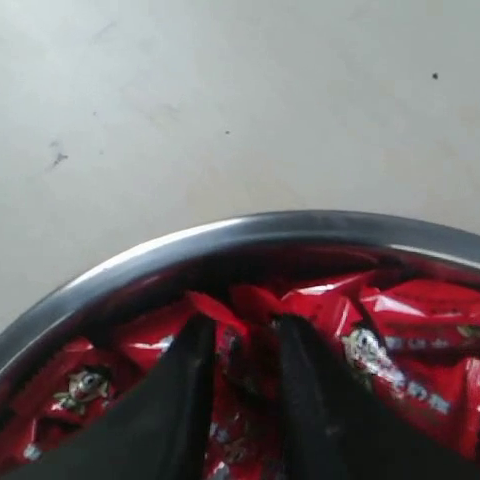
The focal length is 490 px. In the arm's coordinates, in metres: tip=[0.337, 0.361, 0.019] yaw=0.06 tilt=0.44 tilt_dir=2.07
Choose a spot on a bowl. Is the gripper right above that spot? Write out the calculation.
Bowl: pixel (294, 244)
Spot straight below the gripper: (253, 341)
Error right in the picture ≈ 0.012 m
Error up in the picture ≈ 0.025 m
Picture right, in the arm's axes = (cos(yaw), sin(yaw)) = (cos(0.06), sin(0.06)) = (0.998, 0.060)
Picture up, in the arm's axes = (-sin(yaw), cos(yaw)) = (-0.060, 0.998)
Move = error right · picture right + error up · picture up = 0.012 · (0.998, 0.060) + 0.025 · (-0.060, 0.998) = (0.010, 0.026) m
Goal = tip + move = (0.337, 0.361) + (0.010, 0.026) = (0.347, 0.387) m
Distance to move = √(0.010² + 0.026²) = 0.028 m
Lined up (within 0.02 m)? 0.028 ≥ 0.02, so no
